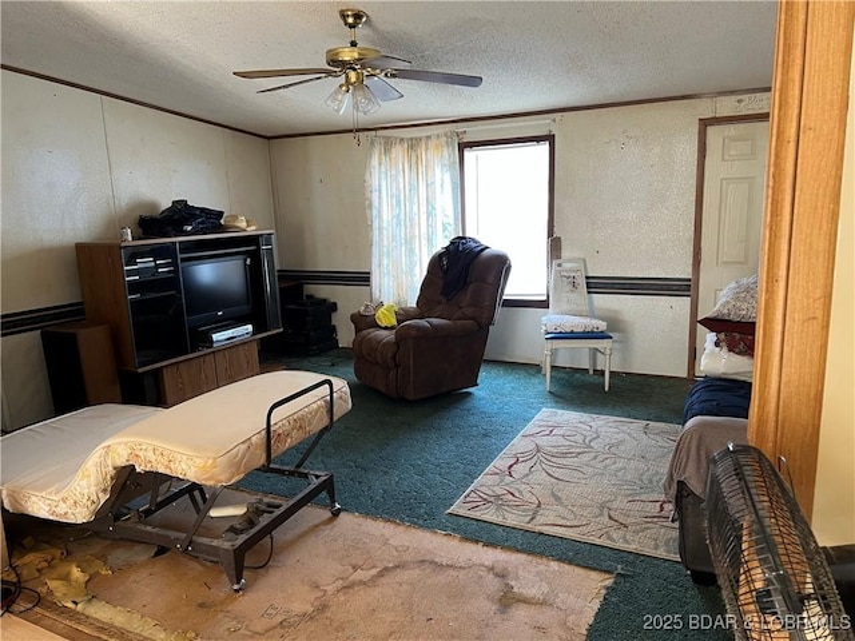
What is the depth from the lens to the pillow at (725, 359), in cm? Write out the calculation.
Edges: (700, 355), (753, 361)
Real size across the line of sight ≈ 24.2 cm
Size in pixels = √((753 - 700)² + (361 - 355)²) = 53 px
Focal length ≈ 580 px
Distance = focal length × real size / size in pixels = 580 × 24.2 / 53 = 264.8 cm
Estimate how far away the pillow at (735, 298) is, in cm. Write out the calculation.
Edges: (705, 316), (756, 316)
Real size across the line of sight ≈ 24.8 cm
Size in pixels = 756 - 705 = 51 px
Distance = focal length × real size / size in pixels = 580 × 24.8 / 51 = 282.0 cm
